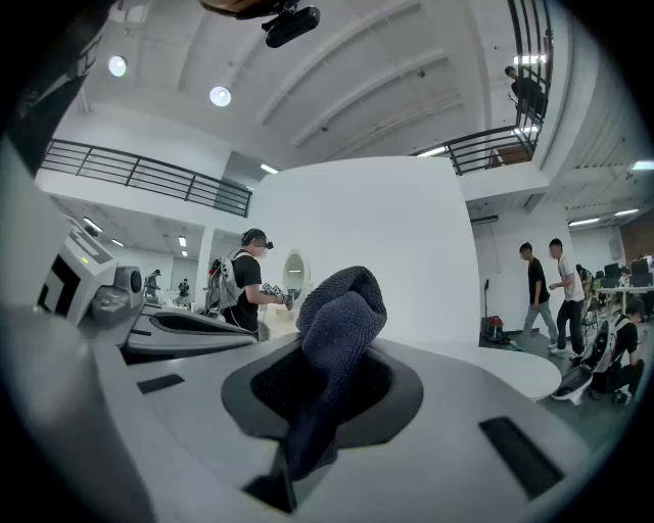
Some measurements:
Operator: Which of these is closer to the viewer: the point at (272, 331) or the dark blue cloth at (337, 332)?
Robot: dark blue cloth at (337, 332)
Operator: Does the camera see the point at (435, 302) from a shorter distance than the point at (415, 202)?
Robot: yes
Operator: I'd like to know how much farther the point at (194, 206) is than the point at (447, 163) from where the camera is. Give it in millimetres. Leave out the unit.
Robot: 2180
